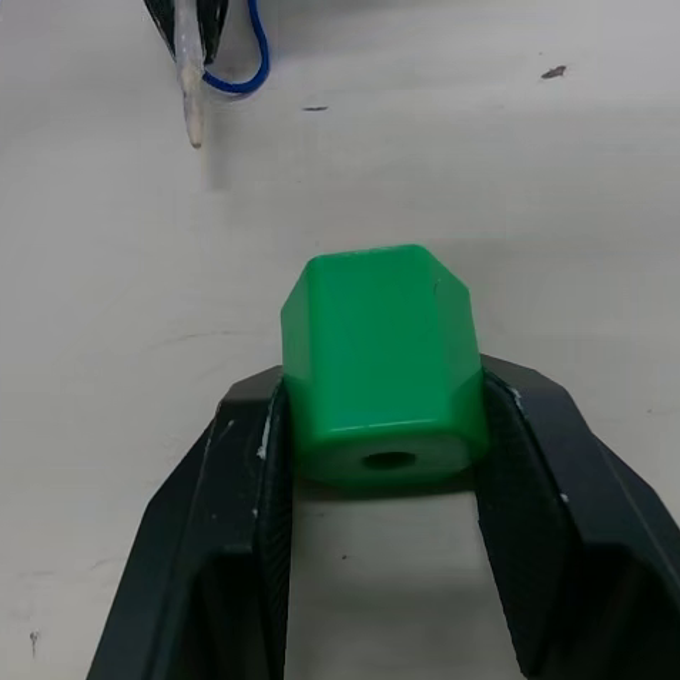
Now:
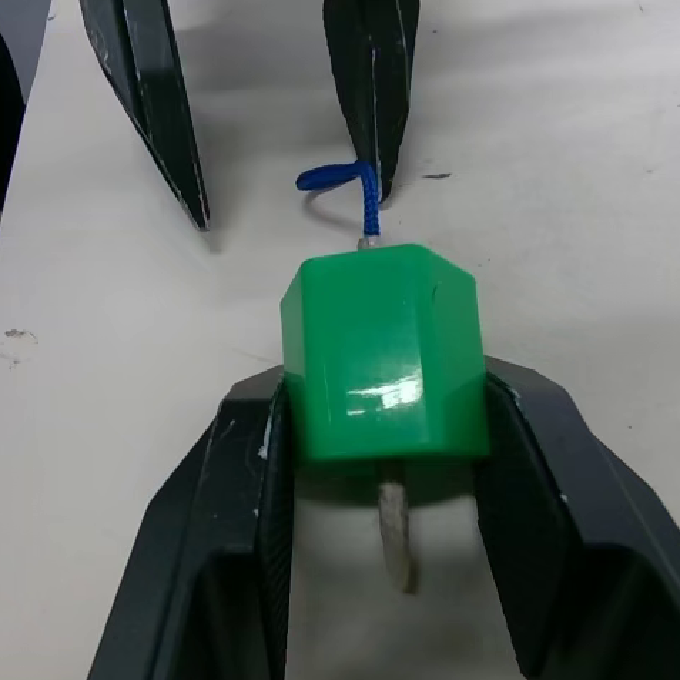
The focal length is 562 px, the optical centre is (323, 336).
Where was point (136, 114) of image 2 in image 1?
moved
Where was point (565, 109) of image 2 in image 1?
out of view
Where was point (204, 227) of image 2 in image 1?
moved
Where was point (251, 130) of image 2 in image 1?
out of view
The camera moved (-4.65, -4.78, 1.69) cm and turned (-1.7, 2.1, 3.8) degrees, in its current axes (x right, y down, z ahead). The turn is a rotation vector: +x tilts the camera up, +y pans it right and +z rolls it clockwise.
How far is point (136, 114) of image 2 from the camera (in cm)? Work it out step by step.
In image 1: it moved, so can't triangulate
Depth by eye: about 10.3 cm
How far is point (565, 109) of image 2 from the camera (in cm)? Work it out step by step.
In image 1: out of view, so can't triangulate
Depth by eye: about 12.7 cm
